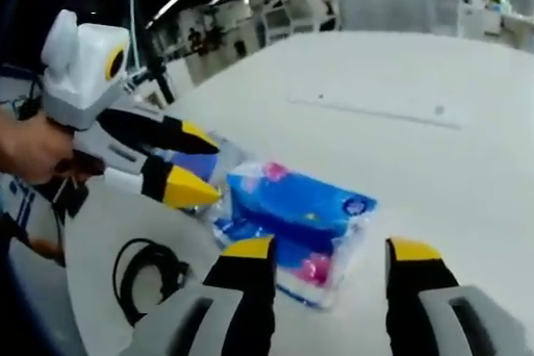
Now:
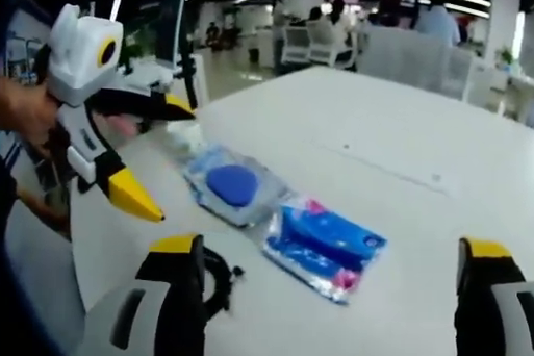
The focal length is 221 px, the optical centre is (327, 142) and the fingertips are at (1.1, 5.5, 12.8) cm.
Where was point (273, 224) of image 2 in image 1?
[221, 202]
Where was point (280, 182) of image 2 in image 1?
[241, 151]
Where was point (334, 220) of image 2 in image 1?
[302, 184]
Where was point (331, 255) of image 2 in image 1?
[295, 235]
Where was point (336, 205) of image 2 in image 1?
[308, 165]
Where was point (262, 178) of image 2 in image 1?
[222, 151]
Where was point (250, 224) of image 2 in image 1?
[195, 207]
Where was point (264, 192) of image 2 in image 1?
[222, 166]
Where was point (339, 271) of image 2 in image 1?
[309, 257]
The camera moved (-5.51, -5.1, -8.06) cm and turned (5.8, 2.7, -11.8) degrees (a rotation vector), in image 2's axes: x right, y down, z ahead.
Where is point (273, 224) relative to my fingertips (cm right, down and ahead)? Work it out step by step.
In image 1: (221, 202)
Lens distortion: too large to triangulate
Depth by eye ~ 25.8 cm
Right of the camera ~ -6.8 cm
Down from the camera ~ 10.3 cm
Offset = (right, down, depth) - fingertips = (-6.8, 10.3, 25.8) - (1.1, 5.5, 12.8) = (-7.9, 4.8, 13.0) cm
Would closing now pinch that exact spot? no
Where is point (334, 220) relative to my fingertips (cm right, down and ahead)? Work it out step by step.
In image 1: (302, 184)
Lens distortion: small
Without the rotation = (302, 184) rotated by (-5.8, -2.7, 11.8) degrees = (280, 201)
Shift in x = 280 - 334 = -54 px
Pixels from centre = 280 - 327 = -47 px
Depth = (focal length * move right - pixels from centre * move ahead) / shift = (221 * (-5.51) - (-47) * (-8.06)) / (-54) = (-1217.71 - 378.82) / (-54) = -1596.53 / (-54) = 29.6 cm
Right of the camera ~ 1.0 cm
Down from the camera ~ 10.9 cm
Offset = (right, down, depth) - fingertips = (1.0, 10.9, 29.6) - (1.1, 5.5, 12.8) = (-0.1, 5.4, 16.8) cm
Would closing now pinch that exact spot? no
